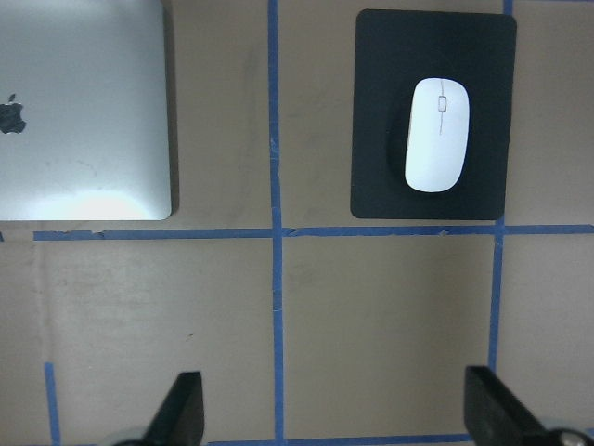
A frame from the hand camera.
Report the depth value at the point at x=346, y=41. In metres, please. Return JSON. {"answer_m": 0.430}
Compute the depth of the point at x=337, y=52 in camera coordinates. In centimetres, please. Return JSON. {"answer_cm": 43.1}
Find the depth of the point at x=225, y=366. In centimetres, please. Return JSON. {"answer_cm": 47.0}
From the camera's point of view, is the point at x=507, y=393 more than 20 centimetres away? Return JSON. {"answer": false}
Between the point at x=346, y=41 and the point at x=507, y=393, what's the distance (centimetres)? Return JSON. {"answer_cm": 38.3}
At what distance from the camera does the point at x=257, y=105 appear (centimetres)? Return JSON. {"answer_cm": 43.4}
